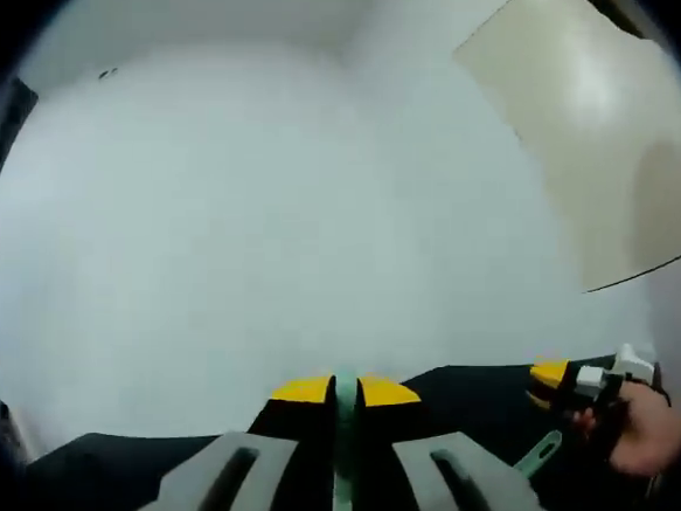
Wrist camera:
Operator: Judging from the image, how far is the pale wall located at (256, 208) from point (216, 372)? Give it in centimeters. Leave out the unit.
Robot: 46.1
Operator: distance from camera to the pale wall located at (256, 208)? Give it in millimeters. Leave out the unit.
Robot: 677
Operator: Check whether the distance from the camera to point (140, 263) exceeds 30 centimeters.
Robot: yes
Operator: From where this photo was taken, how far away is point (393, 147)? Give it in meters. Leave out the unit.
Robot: 0.867
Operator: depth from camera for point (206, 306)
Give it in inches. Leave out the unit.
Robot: 21.8
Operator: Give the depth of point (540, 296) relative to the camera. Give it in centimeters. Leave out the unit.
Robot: 43.2
